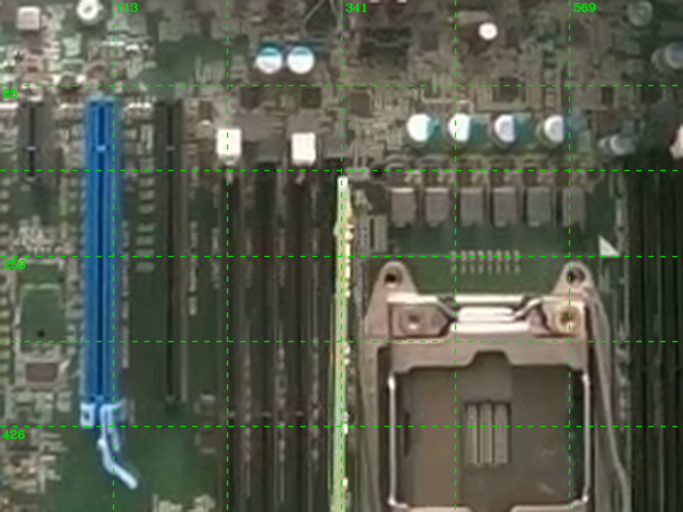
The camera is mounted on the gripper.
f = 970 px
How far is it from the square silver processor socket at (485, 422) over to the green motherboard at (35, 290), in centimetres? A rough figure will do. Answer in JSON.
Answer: {"estimate_cm": 14}
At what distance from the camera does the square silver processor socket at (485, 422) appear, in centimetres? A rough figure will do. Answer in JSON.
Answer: {"estimate_cm": 29}
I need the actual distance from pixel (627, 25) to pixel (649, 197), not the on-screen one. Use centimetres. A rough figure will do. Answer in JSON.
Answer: {"estimate_cm": 5}
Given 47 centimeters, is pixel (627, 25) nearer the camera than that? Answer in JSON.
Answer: {"estimate": true}
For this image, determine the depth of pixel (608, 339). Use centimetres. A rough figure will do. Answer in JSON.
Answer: {"estimate_cm": 30}
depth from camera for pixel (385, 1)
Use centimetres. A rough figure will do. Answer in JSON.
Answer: {"estimate_cm": 29}
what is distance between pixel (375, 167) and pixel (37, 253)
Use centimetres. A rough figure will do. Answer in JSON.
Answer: {"estimate_cm": 11}
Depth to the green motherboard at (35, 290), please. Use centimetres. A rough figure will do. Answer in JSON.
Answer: {"estimate_cm": 29}
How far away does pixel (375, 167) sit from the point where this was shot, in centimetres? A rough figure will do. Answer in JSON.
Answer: {"estimate_cm": 30}
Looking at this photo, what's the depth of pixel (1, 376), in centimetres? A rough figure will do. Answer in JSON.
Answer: {"estimate_cm": 29}
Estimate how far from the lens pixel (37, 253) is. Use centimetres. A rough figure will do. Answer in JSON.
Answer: {"estimate_cm": 29}
